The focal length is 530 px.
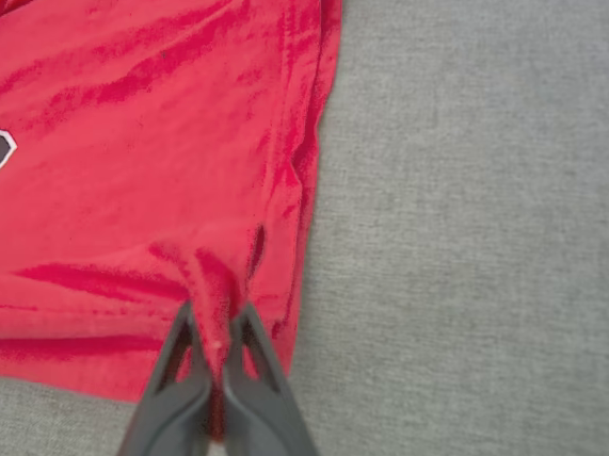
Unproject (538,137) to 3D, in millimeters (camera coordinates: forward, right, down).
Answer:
(213, 85, -33)

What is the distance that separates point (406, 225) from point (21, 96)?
205 mm

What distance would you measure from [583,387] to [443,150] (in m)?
0.096

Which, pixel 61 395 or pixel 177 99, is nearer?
pixel 61 395

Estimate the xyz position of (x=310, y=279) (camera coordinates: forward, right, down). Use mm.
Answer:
(185, 2, 18)

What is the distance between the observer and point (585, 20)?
9.82 inches

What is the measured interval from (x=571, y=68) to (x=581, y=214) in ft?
0.237

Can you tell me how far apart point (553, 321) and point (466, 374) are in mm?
32

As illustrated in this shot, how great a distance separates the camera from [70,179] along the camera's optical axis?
0.216 m

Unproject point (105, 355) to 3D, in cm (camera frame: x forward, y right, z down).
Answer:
(16.5, -6.7, 4.3)

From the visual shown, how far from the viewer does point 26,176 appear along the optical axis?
0.220m

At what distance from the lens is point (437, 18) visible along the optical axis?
10.24 inches

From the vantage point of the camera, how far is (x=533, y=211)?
19.4 centimetres

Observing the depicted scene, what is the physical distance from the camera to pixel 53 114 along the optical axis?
246 mm

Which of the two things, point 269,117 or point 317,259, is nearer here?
point 317,259

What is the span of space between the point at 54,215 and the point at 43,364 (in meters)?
0.064

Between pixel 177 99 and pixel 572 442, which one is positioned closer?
pixel 572 442

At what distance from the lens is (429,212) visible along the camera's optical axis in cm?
19.7

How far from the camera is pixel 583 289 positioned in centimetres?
17.8

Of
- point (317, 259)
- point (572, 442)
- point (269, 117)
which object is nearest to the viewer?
point (572, 442)

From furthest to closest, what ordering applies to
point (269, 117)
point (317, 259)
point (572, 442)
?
point (269, 117) → point (317, 259) → point (572, 442)

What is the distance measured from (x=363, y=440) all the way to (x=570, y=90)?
0.522ft

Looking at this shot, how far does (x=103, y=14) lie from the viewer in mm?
292
